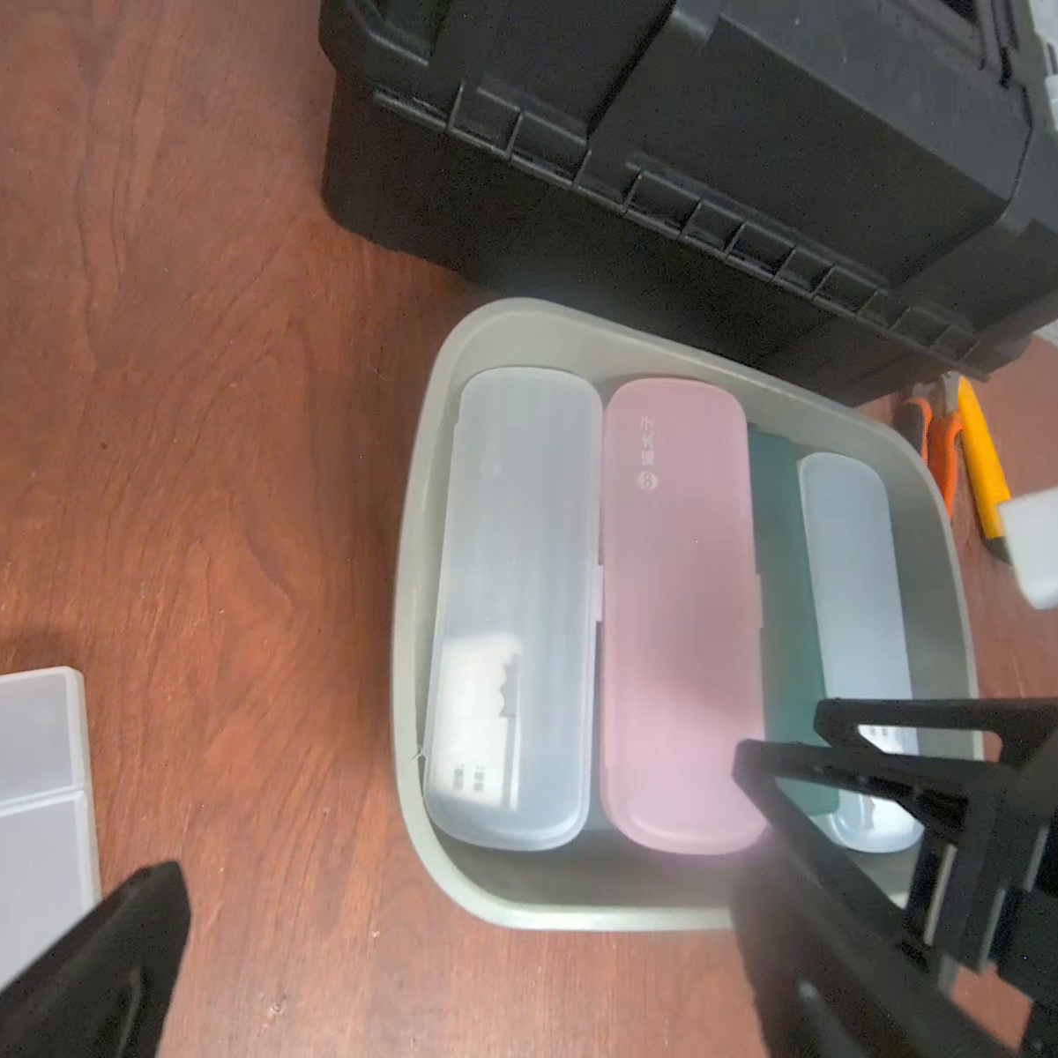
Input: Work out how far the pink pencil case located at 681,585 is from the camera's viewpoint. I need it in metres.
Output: Around 0.299 m.
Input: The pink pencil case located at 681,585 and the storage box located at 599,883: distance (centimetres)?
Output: Around 13.5 cm.
